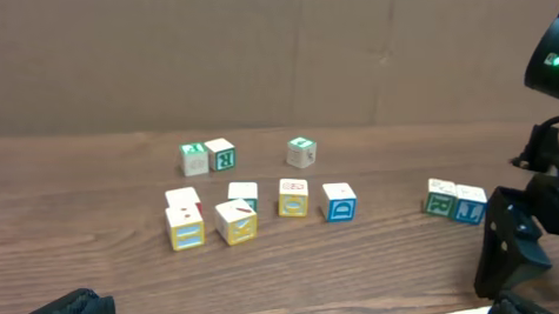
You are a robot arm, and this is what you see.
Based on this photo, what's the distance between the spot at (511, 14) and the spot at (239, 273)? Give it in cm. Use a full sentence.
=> Between the spot at (511, 14) and the spot at (239, 273), the distance is 61.7 cm.
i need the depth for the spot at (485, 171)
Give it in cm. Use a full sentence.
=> From where the picture was taken, the spot at (485, 171) is about 53.4 cm away.
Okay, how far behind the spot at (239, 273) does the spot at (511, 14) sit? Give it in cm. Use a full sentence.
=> Along the optical axis, the spot at (511, 14) is offset behind the spot at (239, 273) by 29.7 cm.
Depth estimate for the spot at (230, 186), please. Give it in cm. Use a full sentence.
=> The camera's distance to the spot at (230, 186) comes out to 41.1 cm.
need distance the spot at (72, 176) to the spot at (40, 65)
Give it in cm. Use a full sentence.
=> Measured in 3D, the distance from the spot at (72, 176) to the spot at (40, 65) is 19.8 cm.
